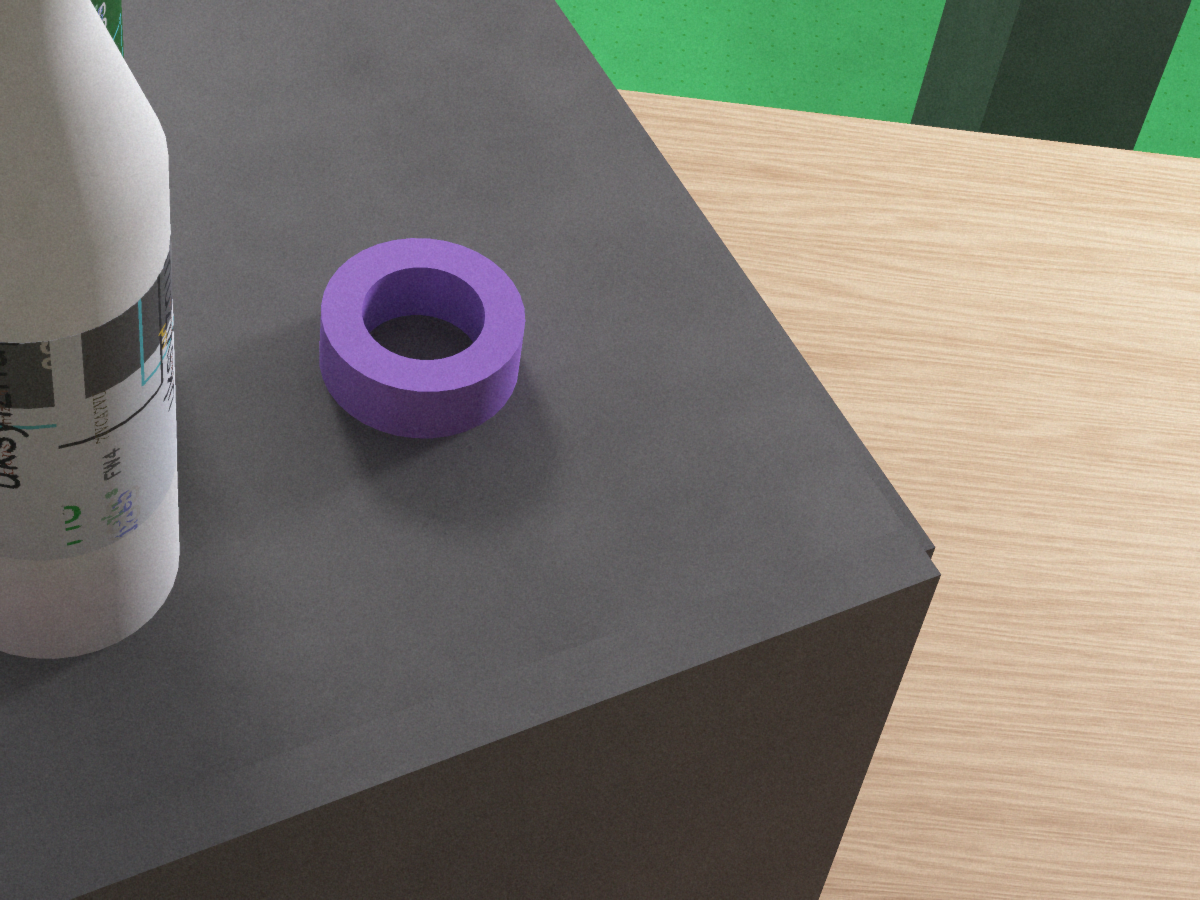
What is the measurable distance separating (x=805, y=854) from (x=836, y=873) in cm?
15.2

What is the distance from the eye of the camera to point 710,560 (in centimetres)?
63.7

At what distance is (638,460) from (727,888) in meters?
0.15

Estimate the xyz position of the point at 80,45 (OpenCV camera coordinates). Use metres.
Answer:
(-0.098, -0.076, 0.476)

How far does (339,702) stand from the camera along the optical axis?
0.60 m

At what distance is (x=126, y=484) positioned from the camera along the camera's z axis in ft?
1.83

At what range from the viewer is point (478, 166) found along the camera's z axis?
71.4 cm

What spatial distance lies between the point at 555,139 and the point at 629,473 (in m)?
0.12

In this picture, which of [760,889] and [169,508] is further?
[760,889]

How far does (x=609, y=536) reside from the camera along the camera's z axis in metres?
0.64

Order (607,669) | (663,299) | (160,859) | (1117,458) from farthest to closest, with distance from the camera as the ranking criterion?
(1117,458), (663,299), (607,669), (160,859)

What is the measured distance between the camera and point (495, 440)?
2.144 feet

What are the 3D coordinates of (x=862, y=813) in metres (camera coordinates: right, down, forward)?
(0.095, 0.131, 0.907)

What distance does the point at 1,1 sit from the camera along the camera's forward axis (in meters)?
0.46

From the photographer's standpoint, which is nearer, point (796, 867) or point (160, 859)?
point (160, 859)

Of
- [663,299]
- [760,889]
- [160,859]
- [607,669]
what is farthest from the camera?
[760,889]

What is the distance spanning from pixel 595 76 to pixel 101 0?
0.673 feet

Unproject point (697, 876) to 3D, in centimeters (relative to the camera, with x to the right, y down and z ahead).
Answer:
(2.8, 12.2, 71.7)

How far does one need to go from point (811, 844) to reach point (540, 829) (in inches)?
4.87

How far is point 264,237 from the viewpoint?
0.69 meters

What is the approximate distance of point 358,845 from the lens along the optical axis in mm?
604

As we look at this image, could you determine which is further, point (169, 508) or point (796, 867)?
point (796, 867)

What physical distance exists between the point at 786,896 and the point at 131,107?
1.202 ft
